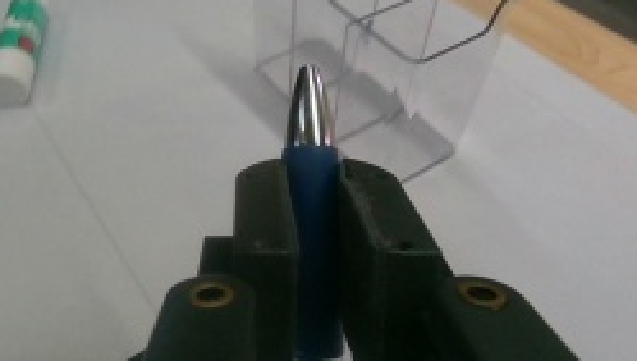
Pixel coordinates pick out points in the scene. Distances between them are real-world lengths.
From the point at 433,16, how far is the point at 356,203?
0.217 metres

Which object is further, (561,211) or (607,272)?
(561,211)

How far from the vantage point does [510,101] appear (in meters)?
0.354

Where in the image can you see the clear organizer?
(387, 24)

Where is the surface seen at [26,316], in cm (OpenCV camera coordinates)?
(-12.9, 6.0, 23.4)

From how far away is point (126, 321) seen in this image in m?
0.238

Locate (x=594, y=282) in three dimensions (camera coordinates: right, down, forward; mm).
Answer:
(128, 48, 274)

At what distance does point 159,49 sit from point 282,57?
95 millimetres

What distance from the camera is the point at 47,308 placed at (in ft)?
0.779

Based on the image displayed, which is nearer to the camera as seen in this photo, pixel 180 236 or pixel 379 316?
pixel 379 316

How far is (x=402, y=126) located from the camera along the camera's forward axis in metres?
0.261

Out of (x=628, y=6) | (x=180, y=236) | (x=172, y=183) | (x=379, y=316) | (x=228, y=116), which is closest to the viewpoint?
(x=379, y=316)

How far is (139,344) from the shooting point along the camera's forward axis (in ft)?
0.761

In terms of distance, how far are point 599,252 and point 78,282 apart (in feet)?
0.822

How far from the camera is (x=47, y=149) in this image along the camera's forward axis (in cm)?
29.7

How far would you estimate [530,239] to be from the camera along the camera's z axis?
0.287 metres

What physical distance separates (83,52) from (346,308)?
32.3cm

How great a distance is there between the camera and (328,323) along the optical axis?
0.099 meters

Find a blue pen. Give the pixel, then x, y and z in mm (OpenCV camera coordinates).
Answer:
[310, 162], at (-2, -3, 104)
